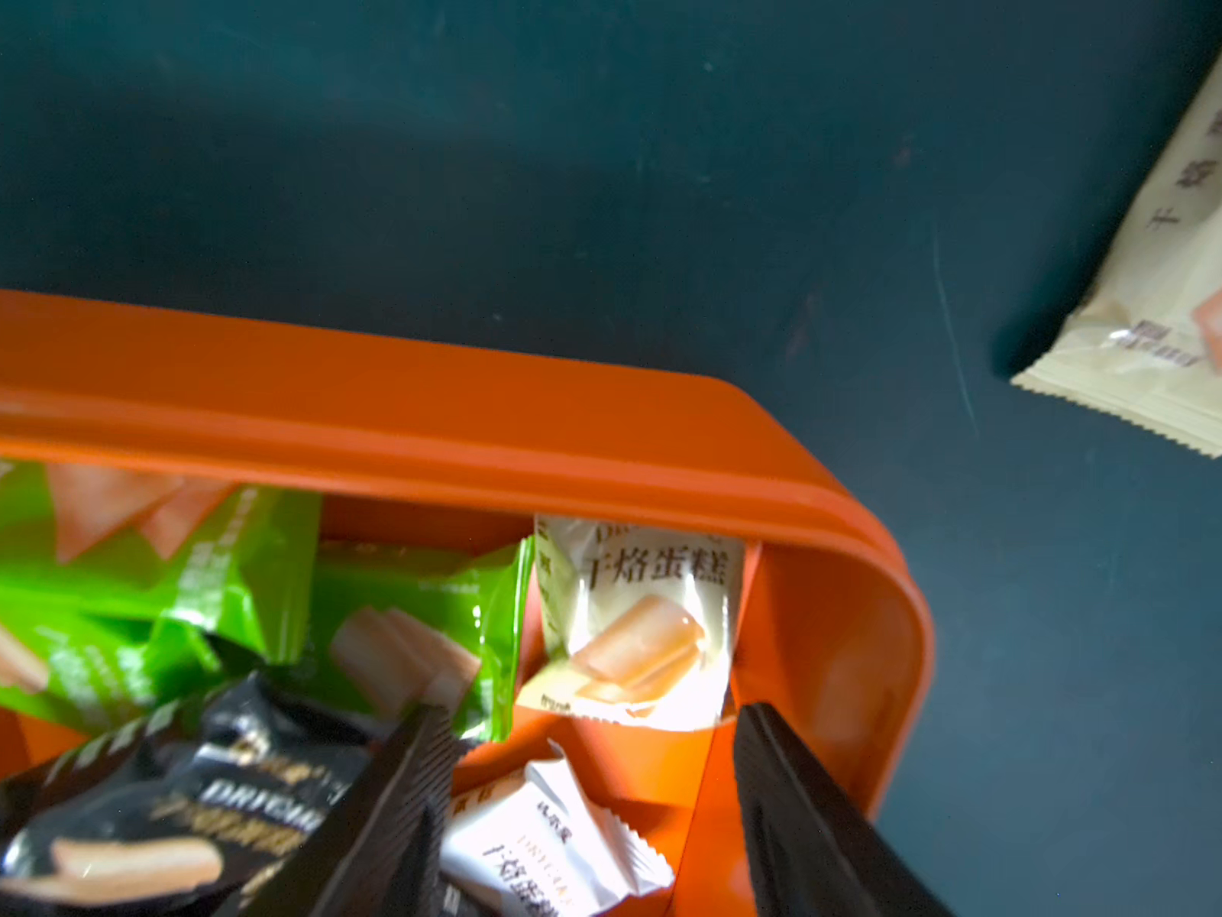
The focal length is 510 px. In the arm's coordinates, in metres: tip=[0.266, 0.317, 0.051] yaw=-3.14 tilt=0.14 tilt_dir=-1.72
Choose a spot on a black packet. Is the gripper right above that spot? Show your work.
Black packet: pixel (140, 826)
Where the gripper would land: (569, 672)
Offset right in the picture ≈ -0.083 m
Offset up in the picture ≈ -0.016 m
Picture right, in the arm's axes = (cos(yaw), sin(yaw)) = (cos(-3.14), sin(-3.14)) = (-1.000, -0.002)
Picture up, in the arm's axes = (-sin(yaw), cos(yaw)) = (0.002, -1.000)
Move = offset right * picture right + offset up * picture up = -0.083 * (-1.000, -0.002) + (-0.016) * (0.002, -1.000) = (0.083, 0.016) m
Goal = tip + move = (0.266, 0.317) + (0.083, 0.016) = (0.349, 0.333) m
Length of the move = sqrt(0.083^2 + 0.016^2) = 0.085 m
Lined up (within 0.02 m)? 0.085 >= 0.02, so no
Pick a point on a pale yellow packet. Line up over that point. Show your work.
Pale yellow packet: pixel (1174, 351)
Where the gripper would land: (569, 672)
Offset right in the picture ≈ 0.123 m
Offset up in the picture ≈ 0.065 m
Picture right, in the arm's axes = (cos(yaw), sin(yaw)) = (cos(-3.14), sin(-3.14)) = (-1.000, -0.002)
Picture up, in the arm's axes = (-sin(yaw), cos(yaw)) = (0.002, -1.000)
Move = offset right * picture right + offset up * picture up = 0.123 * (-1.000, -0.002) + 0.065 * (0.002, -1.000) = (-0.123, -0.065) m
Goal = tip + move = (0.266, 0.317) + (-0.123, -0.065) = (0.143, 0.252) m
Length of the move = sqrt((-0.123)^2 + (-0.065)^2) = 0.139 m
Lined up before the move (within 0.02 m)? 0.139 >= 0.02, so no
